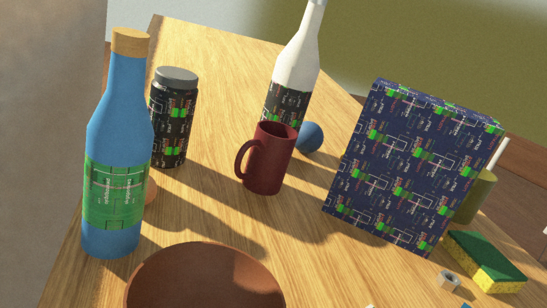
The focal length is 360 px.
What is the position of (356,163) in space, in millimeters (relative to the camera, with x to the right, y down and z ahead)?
(122, 14, 531)

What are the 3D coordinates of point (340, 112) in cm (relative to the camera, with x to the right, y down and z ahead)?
(20.3, -12.4, 108.9)

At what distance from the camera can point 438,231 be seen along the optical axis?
0.519m

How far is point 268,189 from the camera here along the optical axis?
56.7 centimetres

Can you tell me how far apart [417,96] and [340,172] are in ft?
0.498

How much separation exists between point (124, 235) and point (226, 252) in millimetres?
107

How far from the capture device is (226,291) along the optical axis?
0.377m

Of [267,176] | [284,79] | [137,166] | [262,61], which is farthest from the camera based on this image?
[262,61]

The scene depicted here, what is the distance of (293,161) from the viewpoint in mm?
709

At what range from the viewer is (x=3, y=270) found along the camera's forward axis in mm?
801

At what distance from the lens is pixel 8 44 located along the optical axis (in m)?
0.663

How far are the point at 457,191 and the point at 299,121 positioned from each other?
0.274 m

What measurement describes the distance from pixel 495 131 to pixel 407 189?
13.3 centimetres

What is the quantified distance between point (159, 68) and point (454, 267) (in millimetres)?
523

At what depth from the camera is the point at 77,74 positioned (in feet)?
4.044

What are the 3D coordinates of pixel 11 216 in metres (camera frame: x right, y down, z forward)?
(-0.583, 0.138, 0.806)

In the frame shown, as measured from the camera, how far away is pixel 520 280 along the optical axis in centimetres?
50.9

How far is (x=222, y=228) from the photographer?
1.559ft

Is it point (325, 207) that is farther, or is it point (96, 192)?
point (325, 207)

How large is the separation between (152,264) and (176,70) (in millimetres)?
292

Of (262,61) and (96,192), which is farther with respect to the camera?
(262,61)

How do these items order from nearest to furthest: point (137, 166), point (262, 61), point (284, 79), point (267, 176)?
point (137, 166)
point (267, 176)
point (284, 79)
point (262, 61)

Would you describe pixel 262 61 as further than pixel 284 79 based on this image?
Yes
